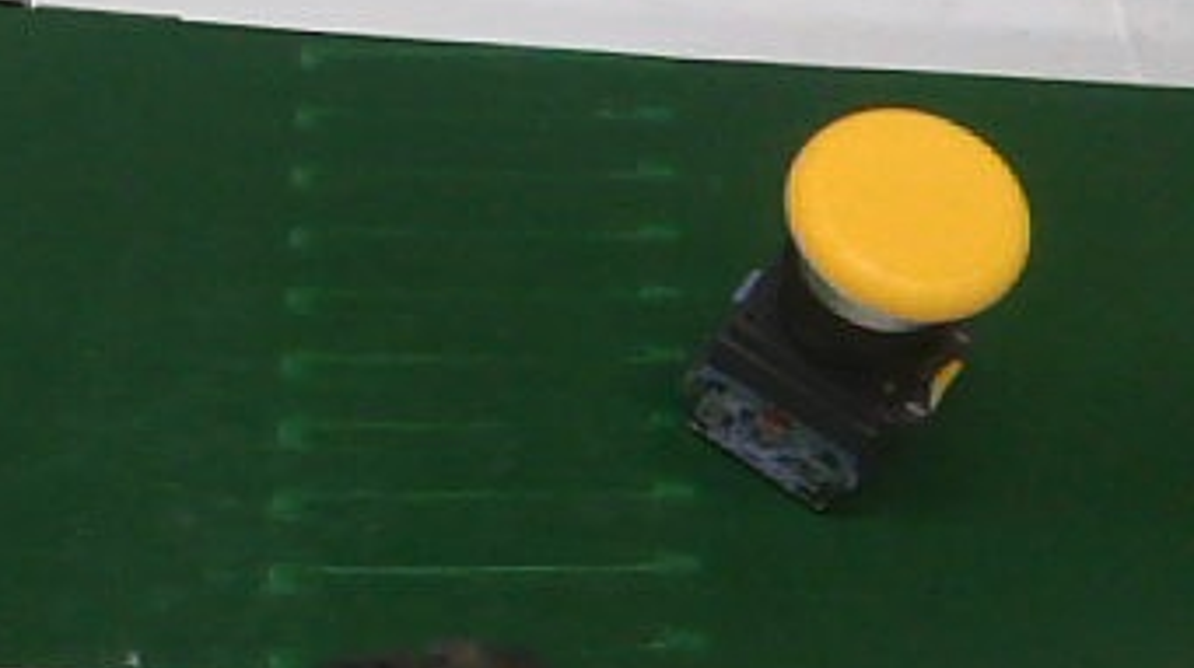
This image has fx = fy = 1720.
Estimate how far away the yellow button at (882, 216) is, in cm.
26.7
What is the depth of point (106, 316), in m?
0.334
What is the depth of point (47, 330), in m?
0.332
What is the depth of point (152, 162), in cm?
35.2
